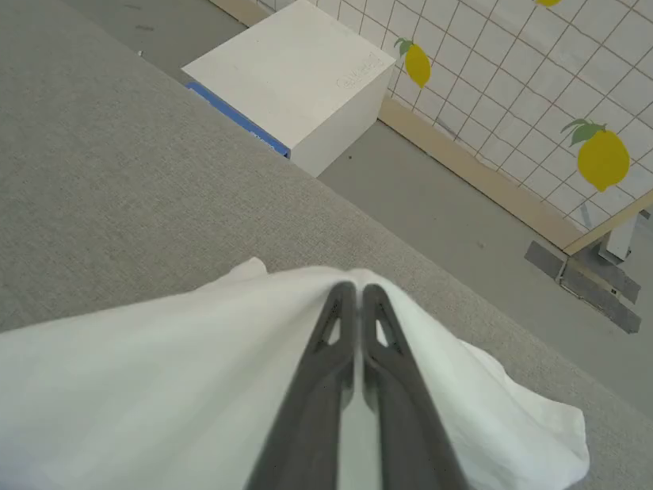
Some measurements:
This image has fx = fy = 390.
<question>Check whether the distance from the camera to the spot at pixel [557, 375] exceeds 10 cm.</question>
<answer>yep</answer>
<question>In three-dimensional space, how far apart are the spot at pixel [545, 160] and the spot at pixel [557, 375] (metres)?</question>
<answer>0.502 m</answer>
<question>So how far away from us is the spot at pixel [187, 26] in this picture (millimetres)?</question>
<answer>880 mm</answer>
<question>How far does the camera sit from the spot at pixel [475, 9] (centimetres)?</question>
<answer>55.9 cm</answer>
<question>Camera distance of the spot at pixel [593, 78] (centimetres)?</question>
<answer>52.1 cm</answer>
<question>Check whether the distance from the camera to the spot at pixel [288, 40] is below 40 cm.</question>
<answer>nope</answer>
